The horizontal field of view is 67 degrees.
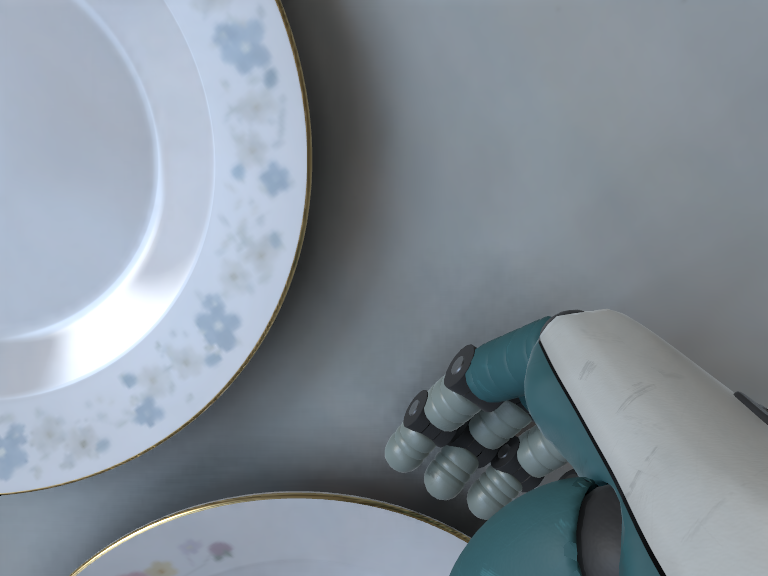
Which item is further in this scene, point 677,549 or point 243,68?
point 243,68

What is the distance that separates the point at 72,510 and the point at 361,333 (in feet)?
0.441

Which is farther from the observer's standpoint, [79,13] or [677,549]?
[79,13]

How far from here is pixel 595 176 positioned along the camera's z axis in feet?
0.682

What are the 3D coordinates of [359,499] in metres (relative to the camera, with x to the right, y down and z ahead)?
(-0.009, 0.074, 0.202)

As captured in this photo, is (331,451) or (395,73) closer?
(395,73)

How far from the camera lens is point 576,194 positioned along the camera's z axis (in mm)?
209

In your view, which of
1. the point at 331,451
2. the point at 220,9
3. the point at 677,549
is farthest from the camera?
the point at 331,451

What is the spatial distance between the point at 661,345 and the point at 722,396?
0.064 feet

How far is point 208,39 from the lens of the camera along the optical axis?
0.172 meters

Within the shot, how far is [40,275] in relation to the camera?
0.198 metres

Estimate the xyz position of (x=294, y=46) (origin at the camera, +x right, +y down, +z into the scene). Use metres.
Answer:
(-0.026, -0.071, 0.168)

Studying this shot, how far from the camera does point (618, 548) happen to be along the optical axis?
8.4cm

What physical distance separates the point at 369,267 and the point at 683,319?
12.3cm

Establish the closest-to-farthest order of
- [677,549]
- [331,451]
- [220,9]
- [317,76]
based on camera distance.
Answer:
1. [677,549]
2. [220,9]
3. [317,76]
4. [331,451]

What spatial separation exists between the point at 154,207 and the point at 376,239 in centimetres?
7.7

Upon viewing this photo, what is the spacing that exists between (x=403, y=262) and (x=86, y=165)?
11.2 cm

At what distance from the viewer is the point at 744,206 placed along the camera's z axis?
0.698 ft

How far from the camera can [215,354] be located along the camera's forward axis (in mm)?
189

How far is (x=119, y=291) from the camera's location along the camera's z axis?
0.653ft

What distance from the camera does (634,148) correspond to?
0.206m

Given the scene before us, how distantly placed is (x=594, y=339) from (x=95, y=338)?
163 mm

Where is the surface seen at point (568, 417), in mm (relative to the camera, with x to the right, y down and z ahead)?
(35, 25, 110)
